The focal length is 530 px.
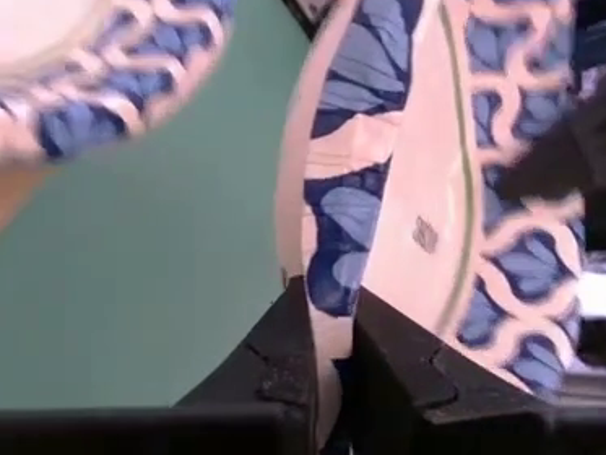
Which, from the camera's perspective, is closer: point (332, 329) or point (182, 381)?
point (332, 329)

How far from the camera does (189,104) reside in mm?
453

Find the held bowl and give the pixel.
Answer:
(413, 158)

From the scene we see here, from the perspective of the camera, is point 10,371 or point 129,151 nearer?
point 10,371

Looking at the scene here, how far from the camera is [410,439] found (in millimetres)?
62

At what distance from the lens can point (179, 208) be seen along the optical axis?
0.432m

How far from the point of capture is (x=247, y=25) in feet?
1.713

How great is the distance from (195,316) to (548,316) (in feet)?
0.962

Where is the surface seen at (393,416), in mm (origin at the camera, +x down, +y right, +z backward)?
(24, 11, -67)

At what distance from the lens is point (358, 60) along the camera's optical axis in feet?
0.306

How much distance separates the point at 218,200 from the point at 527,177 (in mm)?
301

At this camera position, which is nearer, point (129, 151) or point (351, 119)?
point (351, 119)

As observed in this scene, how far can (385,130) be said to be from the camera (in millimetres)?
95

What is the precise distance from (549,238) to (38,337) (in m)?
0.300

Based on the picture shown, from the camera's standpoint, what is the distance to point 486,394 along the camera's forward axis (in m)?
0.063

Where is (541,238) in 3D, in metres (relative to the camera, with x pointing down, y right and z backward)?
(0.004, 0.094, -0.212)

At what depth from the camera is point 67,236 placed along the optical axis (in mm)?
353
